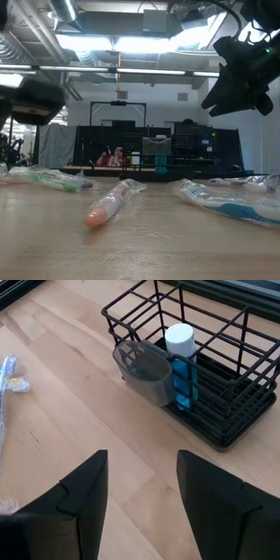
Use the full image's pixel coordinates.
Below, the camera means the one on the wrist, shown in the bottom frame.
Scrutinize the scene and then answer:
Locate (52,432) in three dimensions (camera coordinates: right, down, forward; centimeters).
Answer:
(-10.7, 1.6, 30.2)

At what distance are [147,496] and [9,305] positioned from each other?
497mm

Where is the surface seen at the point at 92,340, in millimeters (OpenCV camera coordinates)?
(-74, -123, 382)

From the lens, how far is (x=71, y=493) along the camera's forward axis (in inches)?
2.58

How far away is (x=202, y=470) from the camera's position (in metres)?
0.085

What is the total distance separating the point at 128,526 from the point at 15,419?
20.9 centimetres

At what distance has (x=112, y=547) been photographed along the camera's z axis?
221mm

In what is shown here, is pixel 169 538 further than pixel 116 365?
No

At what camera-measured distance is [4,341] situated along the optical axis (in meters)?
0.436

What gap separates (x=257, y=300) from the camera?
32.6 centimetres

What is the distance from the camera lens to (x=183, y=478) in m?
0.100

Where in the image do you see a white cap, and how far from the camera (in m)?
(179,339), 0.198 m

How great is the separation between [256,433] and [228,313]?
0.185 m

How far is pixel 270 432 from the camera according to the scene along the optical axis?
0.249m

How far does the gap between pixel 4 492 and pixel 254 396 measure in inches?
10.67

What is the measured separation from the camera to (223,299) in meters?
0.349

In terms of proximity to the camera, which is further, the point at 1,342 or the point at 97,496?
the point at 1,342

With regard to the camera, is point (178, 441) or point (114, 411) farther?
point (114, 411)
